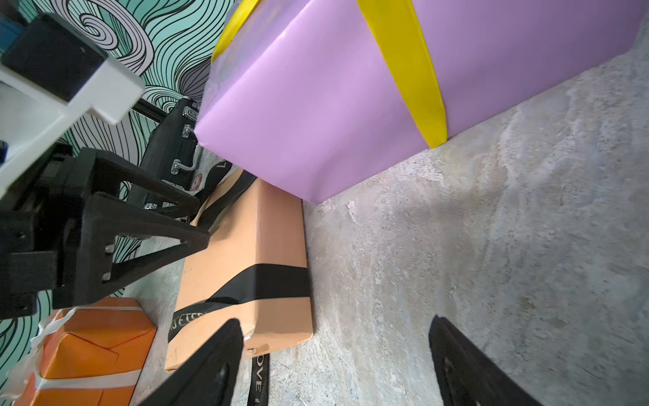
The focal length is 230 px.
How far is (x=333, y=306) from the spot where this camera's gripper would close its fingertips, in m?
0.107

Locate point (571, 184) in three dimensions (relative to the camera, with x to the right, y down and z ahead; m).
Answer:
(0.143, -0.009, 0.134)

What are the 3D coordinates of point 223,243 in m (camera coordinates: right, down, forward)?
(-0.105, 0.039, 0.223)

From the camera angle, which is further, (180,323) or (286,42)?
(180,323)

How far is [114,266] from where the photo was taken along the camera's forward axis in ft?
0.546

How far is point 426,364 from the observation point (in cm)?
14.5

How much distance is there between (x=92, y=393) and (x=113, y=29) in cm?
68.5

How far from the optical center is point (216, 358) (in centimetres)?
7.8

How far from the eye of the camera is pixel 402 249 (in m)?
0.179

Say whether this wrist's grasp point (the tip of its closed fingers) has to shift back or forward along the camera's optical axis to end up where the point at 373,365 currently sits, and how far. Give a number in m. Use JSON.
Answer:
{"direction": "forward", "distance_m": 0.068}

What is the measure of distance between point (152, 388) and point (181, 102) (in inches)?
21.74

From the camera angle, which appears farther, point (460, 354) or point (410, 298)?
point (410, 298)

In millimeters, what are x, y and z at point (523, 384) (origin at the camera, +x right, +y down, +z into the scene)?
(101, 90, 119)

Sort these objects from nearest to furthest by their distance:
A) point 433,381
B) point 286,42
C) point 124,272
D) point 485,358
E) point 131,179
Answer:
point 485,358, point 286,42, point 433,381, point 124,272, point 131,179

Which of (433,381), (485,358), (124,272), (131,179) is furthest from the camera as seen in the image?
(131,179)

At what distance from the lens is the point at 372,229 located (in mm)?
199

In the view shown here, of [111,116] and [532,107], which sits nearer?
[111,116]

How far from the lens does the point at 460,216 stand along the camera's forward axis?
6.41 inches

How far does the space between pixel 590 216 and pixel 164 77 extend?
85.8 centimetres

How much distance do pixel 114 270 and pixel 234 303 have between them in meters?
0.087

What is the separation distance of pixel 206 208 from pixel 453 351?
261 mm

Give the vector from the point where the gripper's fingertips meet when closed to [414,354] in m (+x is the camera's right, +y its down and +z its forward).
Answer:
(0.055, 0.044, 0.056)

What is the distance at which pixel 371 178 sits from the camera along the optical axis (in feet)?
0.714

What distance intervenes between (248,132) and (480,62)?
0.484ft

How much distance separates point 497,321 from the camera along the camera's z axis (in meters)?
0.133

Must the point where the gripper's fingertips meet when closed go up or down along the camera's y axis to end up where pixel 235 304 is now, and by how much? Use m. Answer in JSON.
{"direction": "down", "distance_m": 0.026}

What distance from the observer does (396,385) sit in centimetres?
15.1
